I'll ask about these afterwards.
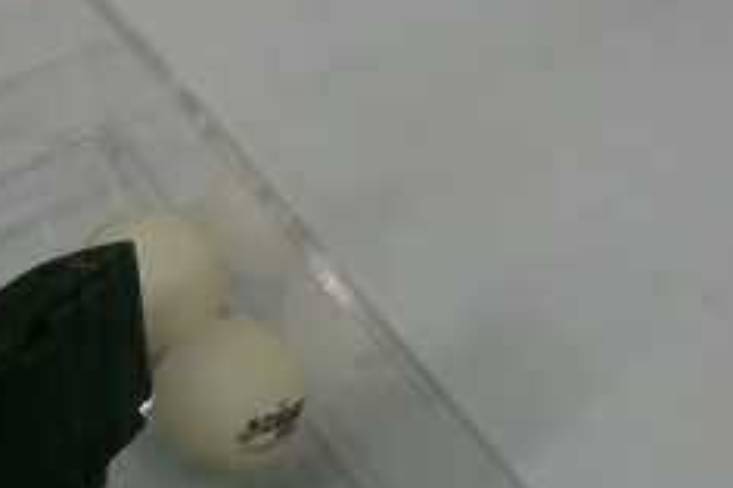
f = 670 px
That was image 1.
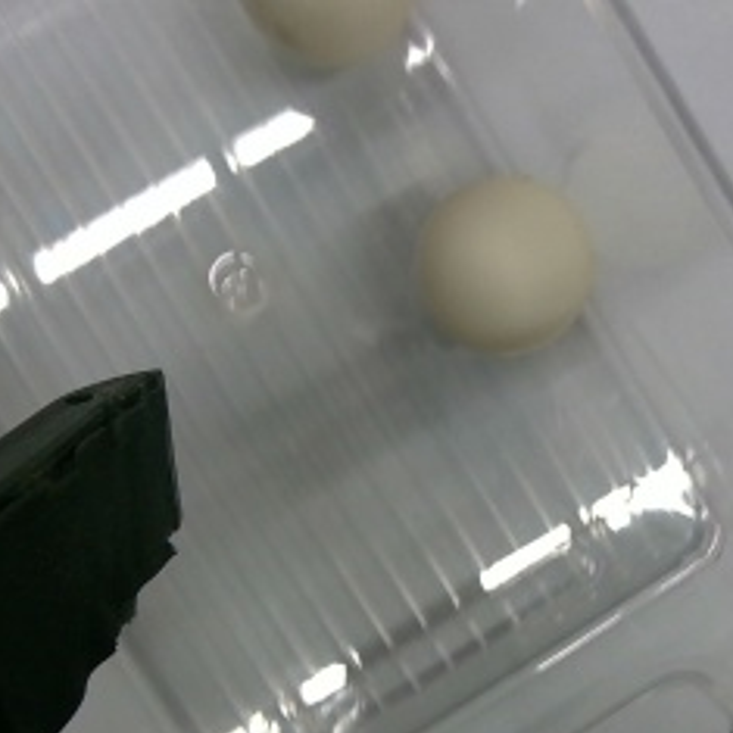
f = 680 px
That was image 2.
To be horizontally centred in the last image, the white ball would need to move left.
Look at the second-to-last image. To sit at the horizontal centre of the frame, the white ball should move right.
